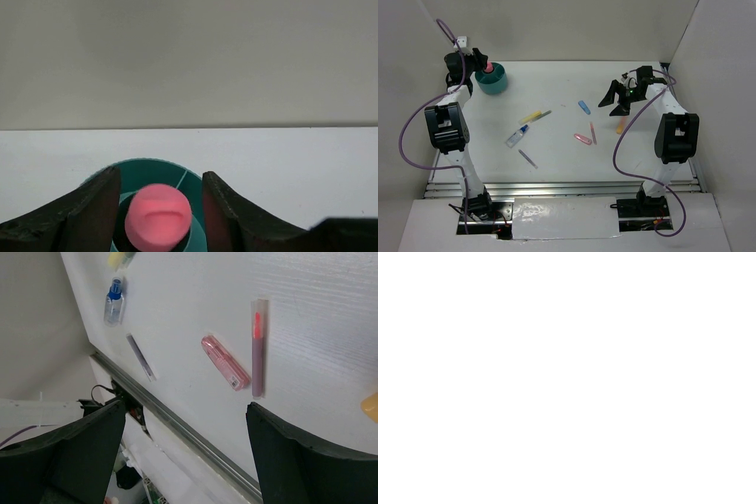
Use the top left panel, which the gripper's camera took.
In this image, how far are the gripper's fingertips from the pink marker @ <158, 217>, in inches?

approx. 1.9 in

